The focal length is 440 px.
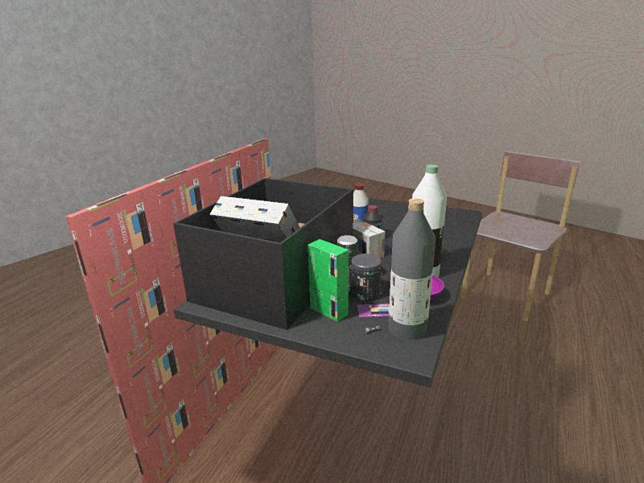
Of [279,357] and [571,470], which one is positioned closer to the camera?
[571,470]

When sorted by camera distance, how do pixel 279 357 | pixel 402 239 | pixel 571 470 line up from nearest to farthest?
pixel 402 239, pixel 571 470, pixel 279 357

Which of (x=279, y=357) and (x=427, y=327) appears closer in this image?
(x=427, y=327)

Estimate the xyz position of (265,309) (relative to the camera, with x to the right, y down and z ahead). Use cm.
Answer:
(-13.2, 15.9, 102.9)

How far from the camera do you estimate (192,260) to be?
1073mm

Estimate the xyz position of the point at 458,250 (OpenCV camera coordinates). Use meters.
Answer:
(0.426, 0.029, 1.376)

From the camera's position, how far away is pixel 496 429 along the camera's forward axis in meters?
1.842

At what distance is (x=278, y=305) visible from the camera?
3.294ft

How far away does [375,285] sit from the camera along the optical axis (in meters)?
1.109

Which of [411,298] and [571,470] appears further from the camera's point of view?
[571,470]

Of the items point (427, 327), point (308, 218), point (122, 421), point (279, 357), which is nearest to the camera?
point (427, 327)

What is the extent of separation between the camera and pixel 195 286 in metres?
1.107

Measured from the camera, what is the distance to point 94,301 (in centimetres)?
122.6

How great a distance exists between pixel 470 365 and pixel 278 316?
4.986ft

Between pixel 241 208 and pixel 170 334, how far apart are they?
679 mm

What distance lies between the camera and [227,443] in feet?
5.932

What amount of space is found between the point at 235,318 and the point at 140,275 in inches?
18.45

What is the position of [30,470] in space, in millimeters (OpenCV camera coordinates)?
(-1136, 892, 1717)

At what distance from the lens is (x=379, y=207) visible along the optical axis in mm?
1741

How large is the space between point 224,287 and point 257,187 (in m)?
0.393

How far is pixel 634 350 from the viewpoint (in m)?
2.274

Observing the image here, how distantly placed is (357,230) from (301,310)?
355 mm

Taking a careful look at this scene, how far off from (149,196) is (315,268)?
635mm
